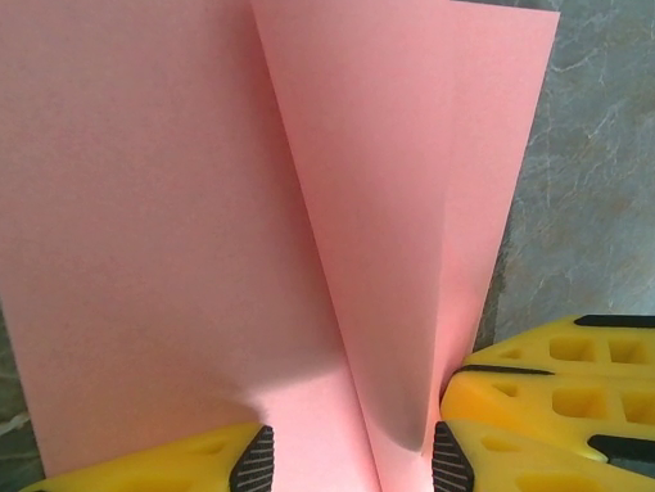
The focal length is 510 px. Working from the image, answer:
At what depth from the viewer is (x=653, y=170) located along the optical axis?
16.3cm

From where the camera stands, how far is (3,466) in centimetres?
6.5

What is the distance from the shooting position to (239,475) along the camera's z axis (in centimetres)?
7.5

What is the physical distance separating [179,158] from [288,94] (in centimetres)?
1.7

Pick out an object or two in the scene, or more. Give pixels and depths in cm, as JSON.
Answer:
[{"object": "flat sheet", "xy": [131, 202], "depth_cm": 6.3}]

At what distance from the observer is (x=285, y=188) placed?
0.076 meters

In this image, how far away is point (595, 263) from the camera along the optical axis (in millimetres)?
162

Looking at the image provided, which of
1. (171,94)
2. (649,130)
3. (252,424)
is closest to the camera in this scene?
(171,94)

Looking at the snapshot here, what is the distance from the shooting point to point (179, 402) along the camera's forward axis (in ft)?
0.257

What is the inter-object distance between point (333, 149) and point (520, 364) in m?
0.078

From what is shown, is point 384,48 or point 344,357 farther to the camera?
point 344,357

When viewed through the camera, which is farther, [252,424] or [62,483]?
[252,424]

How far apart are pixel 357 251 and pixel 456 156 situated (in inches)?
1.23

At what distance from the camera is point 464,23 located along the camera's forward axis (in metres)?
0.086

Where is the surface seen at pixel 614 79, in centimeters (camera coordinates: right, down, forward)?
(7.3, -4.2, 12.5)

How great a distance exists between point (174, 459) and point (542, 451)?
5.4 cm

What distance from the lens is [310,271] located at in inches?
3.36

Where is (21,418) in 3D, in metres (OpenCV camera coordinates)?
(-0.039, 0.022, 0.064)
